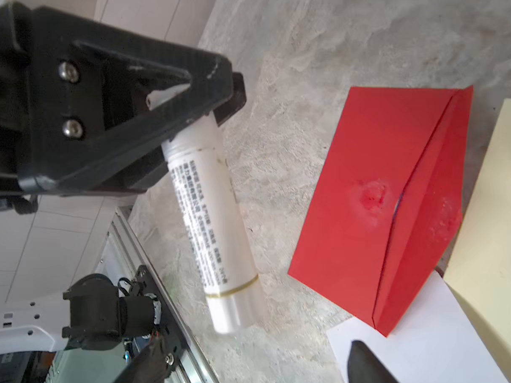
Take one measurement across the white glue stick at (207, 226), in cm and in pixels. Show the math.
Actual size ~ 2.3 cm
Edge pixels: (188, 232), (241, 217)
Apparent size = sqrt((241 - 188)**2 + (232 - 217)**2) = 55 px
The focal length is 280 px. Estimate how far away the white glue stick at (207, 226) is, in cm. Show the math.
Depth = focal length * actual size / apparent size = 280 * 2.3 / 55 = 11.7 cm
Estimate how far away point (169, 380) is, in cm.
45.0
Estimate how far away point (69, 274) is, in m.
0.73
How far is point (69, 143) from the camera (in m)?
0.11
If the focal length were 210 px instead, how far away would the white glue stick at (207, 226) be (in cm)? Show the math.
Depth = focal length * actual size / apparent size = 210 * 2.3 / 55 = 8.8 cm
